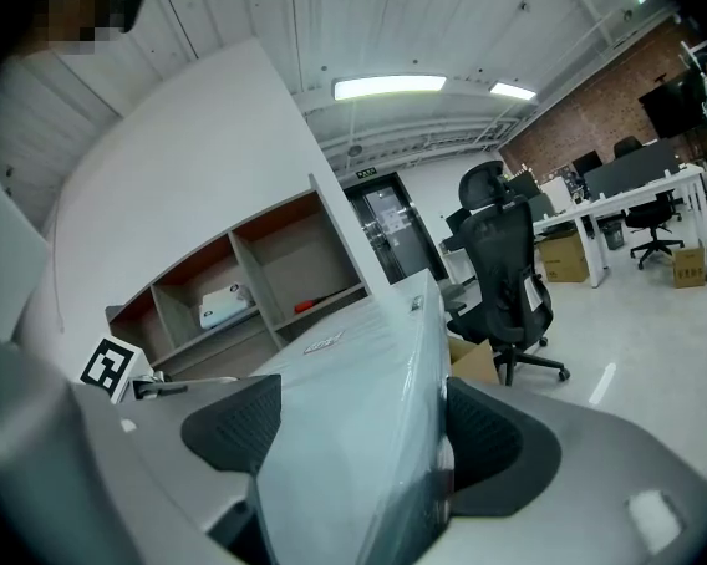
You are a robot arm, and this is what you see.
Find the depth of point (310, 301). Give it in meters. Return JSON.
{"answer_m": 0.554}
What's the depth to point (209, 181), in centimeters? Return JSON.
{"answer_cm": 55.4}
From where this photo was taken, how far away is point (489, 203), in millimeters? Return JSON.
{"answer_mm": 661}
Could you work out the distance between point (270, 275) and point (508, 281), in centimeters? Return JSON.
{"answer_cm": 101.0}
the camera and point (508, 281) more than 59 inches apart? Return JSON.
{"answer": false}
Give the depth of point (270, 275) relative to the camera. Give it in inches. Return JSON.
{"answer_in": 21.9}
